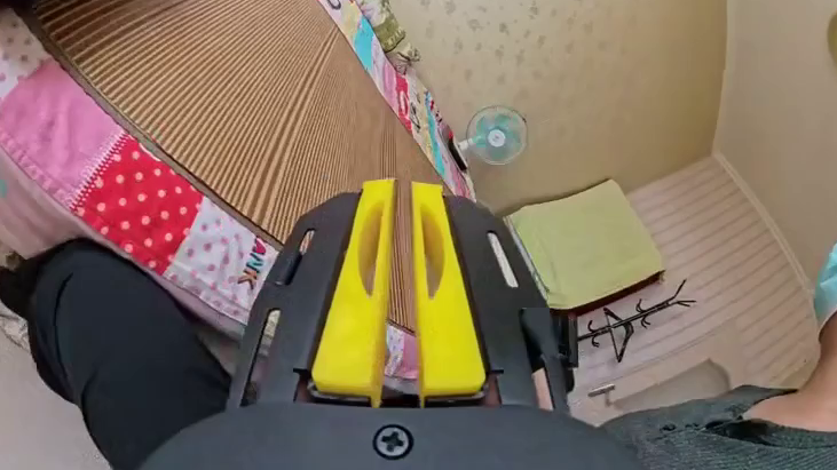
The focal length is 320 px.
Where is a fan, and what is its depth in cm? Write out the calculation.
Pixel: (496, 135)
Edge pixels: (484, 161), (510, 107)
Apparent size = sqrt((510 - 484)^2 + (161 - 107)^2) = 60 px
Physical size: about 39.3 cm
Depth = focal length * physical size / apparent size = 320 * 39.3 / 60 = 209.6 cm
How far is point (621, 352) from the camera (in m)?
2.137
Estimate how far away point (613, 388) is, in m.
2.037
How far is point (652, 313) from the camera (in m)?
2.169
